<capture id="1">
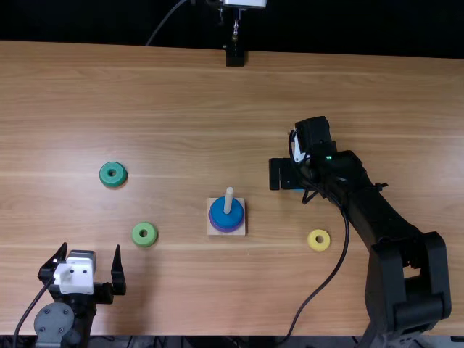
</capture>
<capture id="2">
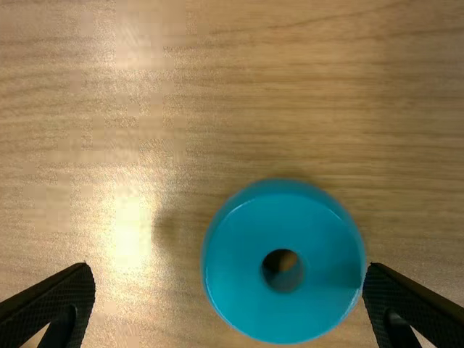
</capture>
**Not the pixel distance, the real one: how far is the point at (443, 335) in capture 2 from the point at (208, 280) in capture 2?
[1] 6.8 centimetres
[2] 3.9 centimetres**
1

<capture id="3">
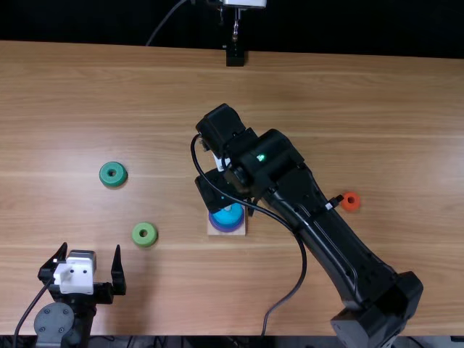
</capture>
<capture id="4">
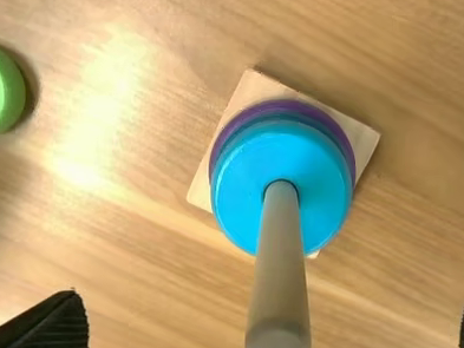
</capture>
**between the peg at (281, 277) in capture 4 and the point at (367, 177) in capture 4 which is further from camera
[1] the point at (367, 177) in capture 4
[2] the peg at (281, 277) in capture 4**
1

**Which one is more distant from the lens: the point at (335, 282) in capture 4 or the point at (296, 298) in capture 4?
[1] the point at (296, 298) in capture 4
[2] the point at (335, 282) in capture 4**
2

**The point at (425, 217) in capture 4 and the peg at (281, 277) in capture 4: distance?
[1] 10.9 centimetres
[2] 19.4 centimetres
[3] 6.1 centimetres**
2

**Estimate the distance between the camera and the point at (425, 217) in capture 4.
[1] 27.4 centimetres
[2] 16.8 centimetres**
1

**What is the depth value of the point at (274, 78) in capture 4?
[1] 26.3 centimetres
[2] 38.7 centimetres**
1

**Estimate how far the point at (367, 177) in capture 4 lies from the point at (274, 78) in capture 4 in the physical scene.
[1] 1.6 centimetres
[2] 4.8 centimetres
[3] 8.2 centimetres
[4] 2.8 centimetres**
3

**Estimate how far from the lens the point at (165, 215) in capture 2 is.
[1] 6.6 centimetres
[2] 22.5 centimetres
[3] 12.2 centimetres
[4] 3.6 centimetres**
3

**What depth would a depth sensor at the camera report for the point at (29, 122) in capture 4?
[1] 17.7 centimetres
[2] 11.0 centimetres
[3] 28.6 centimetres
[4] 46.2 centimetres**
3

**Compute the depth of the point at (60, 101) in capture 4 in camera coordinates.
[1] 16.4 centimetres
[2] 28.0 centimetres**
2

